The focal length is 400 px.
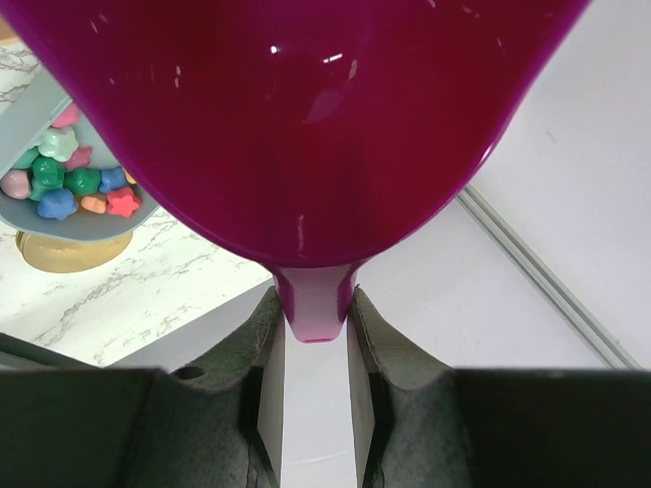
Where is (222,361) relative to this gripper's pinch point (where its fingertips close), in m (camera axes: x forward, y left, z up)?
(-0.065, 0.020, -0.004)

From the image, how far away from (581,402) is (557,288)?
2.490 ft

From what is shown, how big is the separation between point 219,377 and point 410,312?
0.635 m

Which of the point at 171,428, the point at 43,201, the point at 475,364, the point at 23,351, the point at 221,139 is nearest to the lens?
the point at 171,428

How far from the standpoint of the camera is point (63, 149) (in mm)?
249

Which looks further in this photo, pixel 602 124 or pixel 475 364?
pixel 475 364

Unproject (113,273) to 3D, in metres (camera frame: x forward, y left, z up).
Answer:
(0.409, 0.218, -0.030)

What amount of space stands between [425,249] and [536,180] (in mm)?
215

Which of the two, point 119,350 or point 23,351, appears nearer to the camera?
point 23,351

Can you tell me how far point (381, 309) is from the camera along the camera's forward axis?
68.1 centimetres

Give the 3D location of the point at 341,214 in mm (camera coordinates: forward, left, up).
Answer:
(80, -4, 6)

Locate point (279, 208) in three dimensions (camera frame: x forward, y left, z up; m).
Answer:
(0.080, 0.009, 0.007)

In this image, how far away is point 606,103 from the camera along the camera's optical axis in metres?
0.477

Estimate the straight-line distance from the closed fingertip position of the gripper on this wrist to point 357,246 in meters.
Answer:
0.073

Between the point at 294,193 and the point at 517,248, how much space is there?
73.3 centimetres

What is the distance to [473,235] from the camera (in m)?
0.748

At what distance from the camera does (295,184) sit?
80 mm

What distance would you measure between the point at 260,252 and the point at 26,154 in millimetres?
242

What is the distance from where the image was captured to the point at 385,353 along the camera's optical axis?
88 millimetres

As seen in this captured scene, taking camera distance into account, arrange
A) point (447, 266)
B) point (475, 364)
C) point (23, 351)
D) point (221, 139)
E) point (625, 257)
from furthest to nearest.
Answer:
point (447, 266)
point (475, 364)
point (625, 257)
point (23, 351)
point (221, 139)

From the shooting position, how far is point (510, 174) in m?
0.672

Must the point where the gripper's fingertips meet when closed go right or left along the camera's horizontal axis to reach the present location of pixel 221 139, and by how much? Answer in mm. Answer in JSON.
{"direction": "left", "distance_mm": 17}

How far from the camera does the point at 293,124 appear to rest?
0.251 ft

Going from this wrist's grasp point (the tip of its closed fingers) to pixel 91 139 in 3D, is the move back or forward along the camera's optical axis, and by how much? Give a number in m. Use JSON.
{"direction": "forward", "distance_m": 0.121}

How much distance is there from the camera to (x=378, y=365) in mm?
81

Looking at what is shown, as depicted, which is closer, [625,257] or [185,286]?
[185,286]
